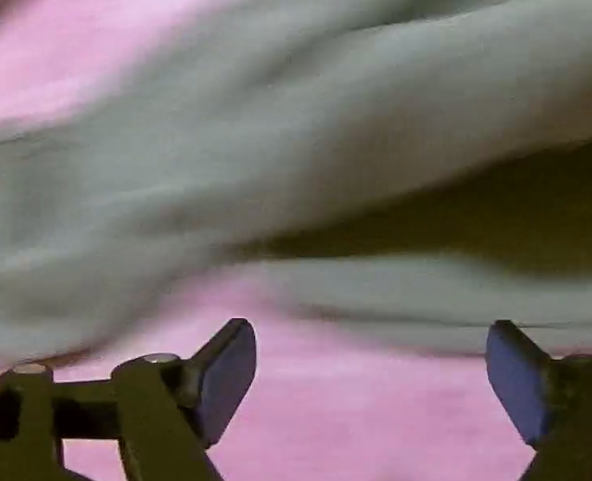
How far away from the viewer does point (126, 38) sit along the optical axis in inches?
16.84

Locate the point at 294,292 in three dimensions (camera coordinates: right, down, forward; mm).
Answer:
(-1, 24, 273)

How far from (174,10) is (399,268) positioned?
282mm

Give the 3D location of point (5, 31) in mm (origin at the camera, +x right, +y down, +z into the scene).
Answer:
(-296, -199, 518)

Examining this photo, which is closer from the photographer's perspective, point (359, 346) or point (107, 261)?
point (359, 346)

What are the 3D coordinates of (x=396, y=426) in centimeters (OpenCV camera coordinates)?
(3.9, 7.6, 23.3)

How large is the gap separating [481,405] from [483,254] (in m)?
0.065

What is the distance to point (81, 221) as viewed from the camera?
0.333 meters

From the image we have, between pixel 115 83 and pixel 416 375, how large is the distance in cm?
29.0

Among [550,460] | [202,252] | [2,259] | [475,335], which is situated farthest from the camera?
[2,259]

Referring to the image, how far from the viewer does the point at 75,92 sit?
42.2cm

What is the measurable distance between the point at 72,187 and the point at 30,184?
0.049 m

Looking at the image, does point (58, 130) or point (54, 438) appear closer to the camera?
point (54, 438)

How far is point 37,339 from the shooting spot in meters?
0.326

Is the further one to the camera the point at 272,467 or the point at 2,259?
the point at 2,259

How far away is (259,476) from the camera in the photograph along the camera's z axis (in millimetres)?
244

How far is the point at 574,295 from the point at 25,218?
32.7 centimetres

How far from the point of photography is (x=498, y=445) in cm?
21.5

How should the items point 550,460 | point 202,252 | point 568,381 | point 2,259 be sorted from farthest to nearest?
point 2,259, point 202,252, point 568,381, point 550,460

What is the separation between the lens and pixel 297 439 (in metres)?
0.246

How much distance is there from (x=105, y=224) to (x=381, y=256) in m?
0.157

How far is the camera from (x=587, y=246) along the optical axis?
229 millimetres

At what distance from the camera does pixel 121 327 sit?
306mm
